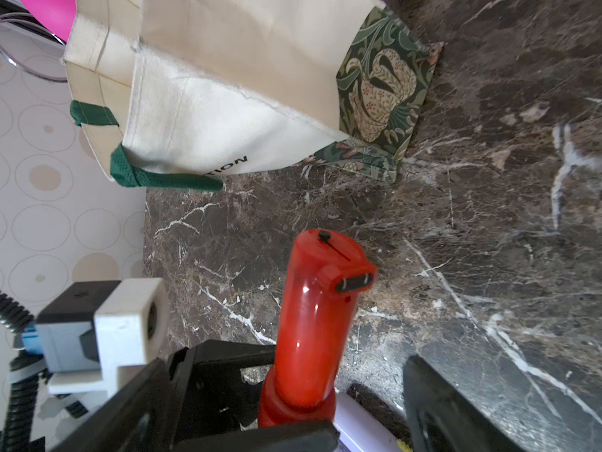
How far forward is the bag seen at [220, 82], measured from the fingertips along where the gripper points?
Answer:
~3.9 in.
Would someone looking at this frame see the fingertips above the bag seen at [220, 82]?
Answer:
No.
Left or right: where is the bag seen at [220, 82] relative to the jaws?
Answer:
Left.
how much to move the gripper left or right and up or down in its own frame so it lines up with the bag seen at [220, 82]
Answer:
1.5 in to the left; 3.4 in up.
